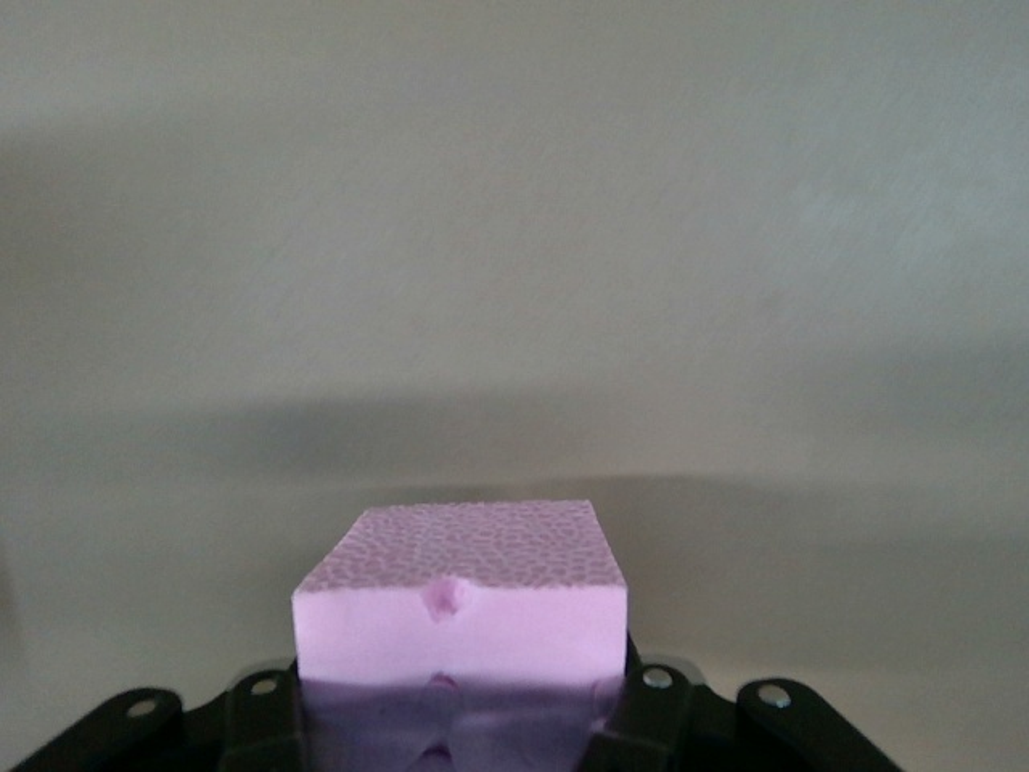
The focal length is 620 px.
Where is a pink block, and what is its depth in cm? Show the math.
Location: (470, 594)
Endpoints: (295, 594), (626, 594)
Span in pixels = 626 - 295 = 331 px
True span ≈ 5.9 cm
Distance = focal length · true span / span in pixels = 620 · 5.9 / 331 = 11.1 cm
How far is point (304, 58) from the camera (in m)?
0.23
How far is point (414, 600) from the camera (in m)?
0.11
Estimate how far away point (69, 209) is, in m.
0.25
